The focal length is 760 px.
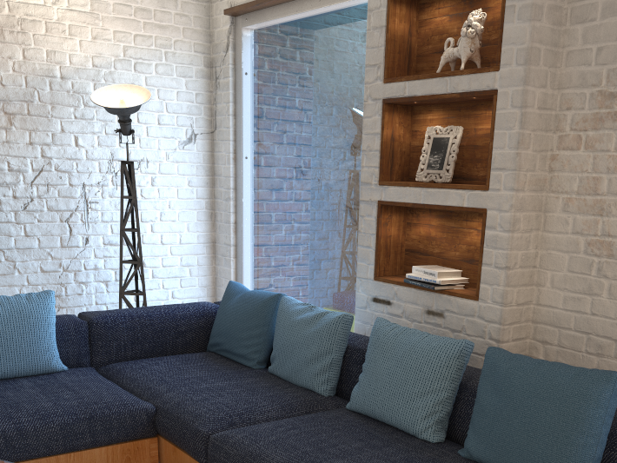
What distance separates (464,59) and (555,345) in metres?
1.21

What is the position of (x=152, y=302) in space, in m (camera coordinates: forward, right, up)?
(5.15, -1.05, -0.48)

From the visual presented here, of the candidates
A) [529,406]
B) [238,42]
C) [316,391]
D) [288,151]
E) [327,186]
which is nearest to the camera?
[529,406]

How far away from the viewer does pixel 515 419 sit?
240 cm

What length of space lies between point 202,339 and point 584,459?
2.48 metres

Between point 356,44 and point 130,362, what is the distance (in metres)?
2.01

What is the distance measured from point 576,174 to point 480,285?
0.55 meters

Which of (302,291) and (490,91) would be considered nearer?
(490,91)

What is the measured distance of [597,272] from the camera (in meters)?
2.88

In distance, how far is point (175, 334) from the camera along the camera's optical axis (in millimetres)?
4123

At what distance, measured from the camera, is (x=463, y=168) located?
346cm

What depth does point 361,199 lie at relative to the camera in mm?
3774

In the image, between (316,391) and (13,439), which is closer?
(13,439)

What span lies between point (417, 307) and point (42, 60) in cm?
269

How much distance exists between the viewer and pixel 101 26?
16.1 feet

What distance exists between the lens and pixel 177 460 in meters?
3.13

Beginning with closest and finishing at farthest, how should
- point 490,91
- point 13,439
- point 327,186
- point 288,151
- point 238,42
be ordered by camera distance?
point 13,439 < point 490,91 < point 327,186 < point 288,151 < point 238,42

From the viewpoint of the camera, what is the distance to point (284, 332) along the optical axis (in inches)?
142

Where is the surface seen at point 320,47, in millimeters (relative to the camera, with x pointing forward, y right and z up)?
(4493, 69, 974)

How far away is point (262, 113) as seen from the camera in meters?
5.00

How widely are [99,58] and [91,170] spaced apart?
64cm

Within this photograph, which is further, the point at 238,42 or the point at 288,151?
the point at 238,42

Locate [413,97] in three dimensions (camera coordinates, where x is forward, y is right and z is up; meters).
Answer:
(3.47, 0.45, 0.56)
